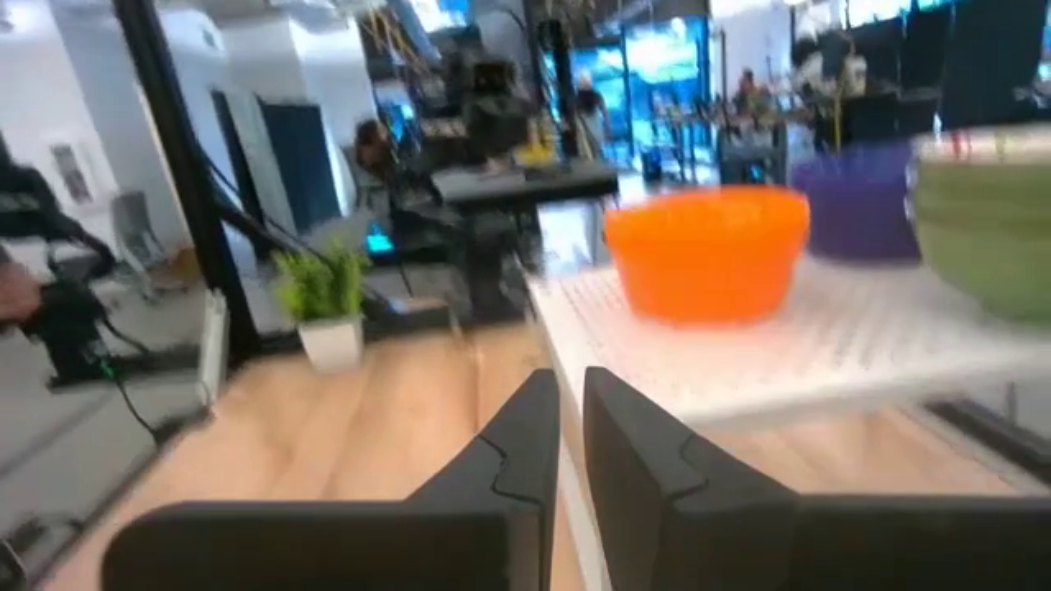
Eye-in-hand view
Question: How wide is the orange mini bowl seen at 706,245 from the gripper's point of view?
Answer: 10.2cm

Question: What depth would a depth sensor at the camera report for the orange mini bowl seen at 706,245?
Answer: 28.1cm

